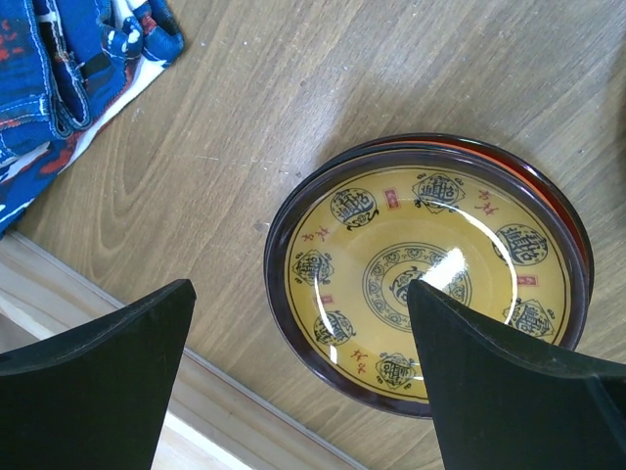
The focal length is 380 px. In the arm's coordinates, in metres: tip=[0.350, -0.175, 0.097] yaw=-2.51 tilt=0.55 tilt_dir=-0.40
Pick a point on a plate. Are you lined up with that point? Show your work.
Plate: at (448, 211)
Where the gripper would land: (335, 234)
Offset right in the image ≈ 0.053 m
Offset up in the image ≈ 0.018 m
Image right, in the arm's axes = (cos(yaw), sin(yaw)) = (cos(-2.51), sin(-2.51)) = (-0.807, -0.590)
Image up, in the arm's axes = (-sin(yaw), cos(yaw)) = (0.590, -0.807)
Move = offset right × image right + offset up × image up = 0.053 × (-0.807, -0.590) + 0.018 × (0.590, -0.807) = (-0.032, -0.046) m
New position = tip + move = (0.350, -0.175) + (-0.032, -0.046) = (0.318, -0.221) m
Length of the move = √((-0.032)² + (-0.046)²) = 0.056 m
Lined up (within 0.02 m)? 0.056 ≥ 0.02, so no
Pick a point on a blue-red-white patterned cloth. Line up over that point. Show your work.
Blue-red-white patterned cloth: at (76, 58)
Where the gripper would land: (335, 234)
Offset right in the image ≈ -0.159 m
Offset up in the image ≈ 0.086 m
Image right, in the arm's axes = (cos(yaw), sin(yaw)) = (cos(-2.51), sin(-2.51)) = (-0.807, -0.590)
Image up, in the arm's axes = (-sin(yaw), cos(yaw)) = (0.590, -0.807)
Move = offset right × image right + offset up × image up = -0.159 × (-0.807, -0.590) + 0.086 × (0.590, -0.807) = (0.179, 0.024) m
New position = tip + move = (0.350, -0.175) + (0.179, 0.024) = (0.529, -0.151) m
Length of the move = √(0.179² + 0.024²) = 0.181 m
Lined up to begin with (within 0.02 m)? 0.181 ≥ 0.02, so no
